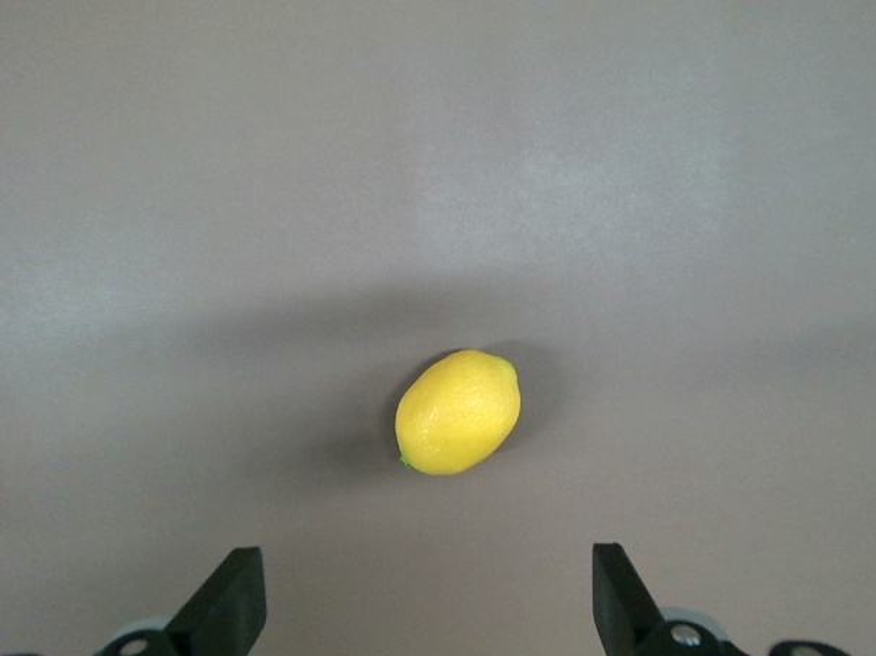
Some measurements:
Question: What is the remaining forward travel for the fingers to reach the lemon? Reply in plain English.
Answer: 16 cm forward.

